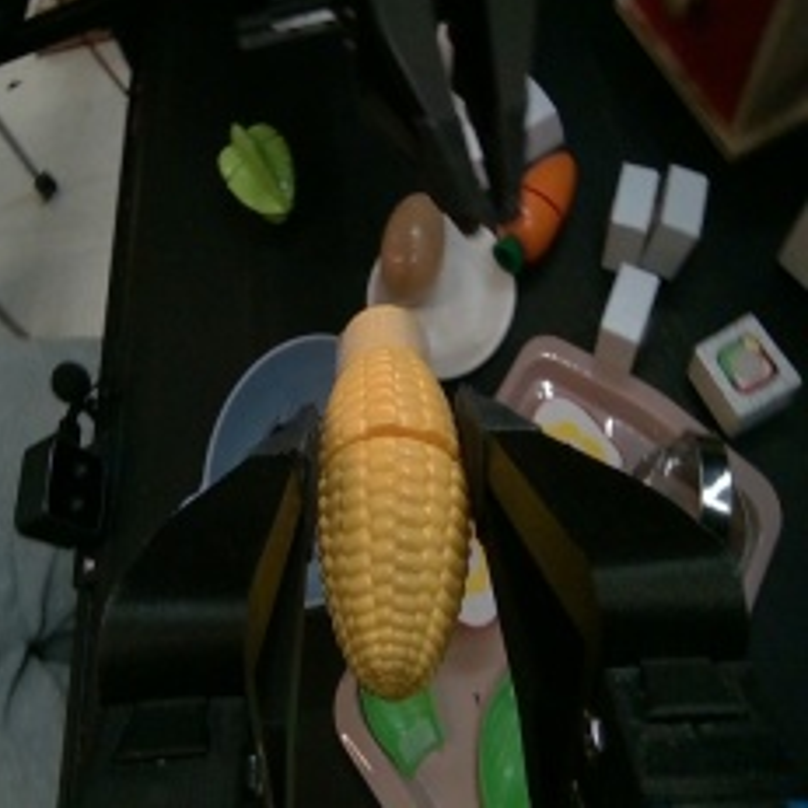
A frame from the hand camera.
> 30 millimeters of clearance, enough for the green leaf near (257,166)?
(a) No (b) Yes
a
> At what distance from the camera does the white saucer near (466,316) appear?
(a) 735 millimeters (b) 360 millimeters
b
